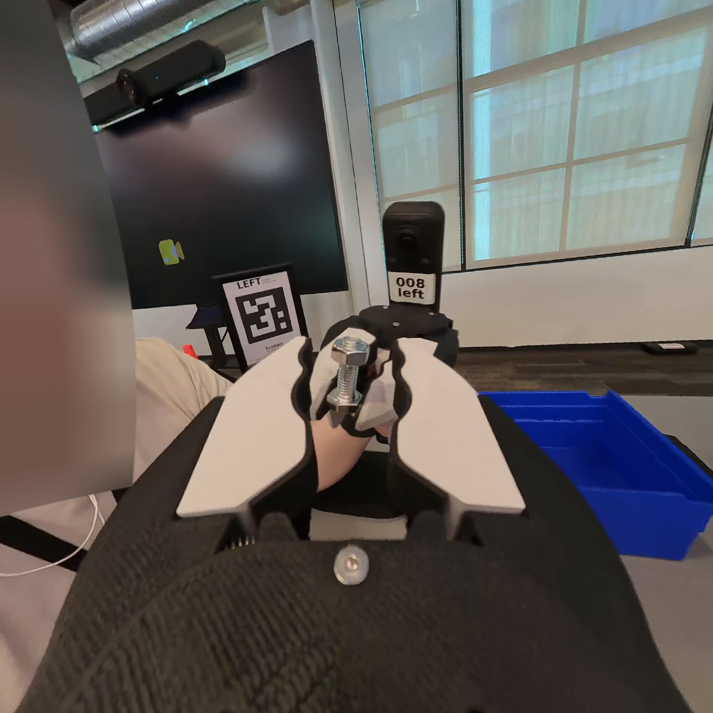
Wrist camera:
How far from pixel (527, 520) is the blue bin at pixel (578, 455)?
Roughly 0.544 m.
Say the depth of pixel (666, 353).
Roughly 2.302 m.
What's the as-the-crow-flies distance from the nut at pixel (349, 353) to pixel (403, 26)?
Roughly 3.271 m.
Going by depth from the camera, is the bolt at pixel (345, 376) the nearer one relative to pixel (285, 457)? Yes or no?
No.
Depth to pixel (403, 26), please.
Roughly 2.244 m.
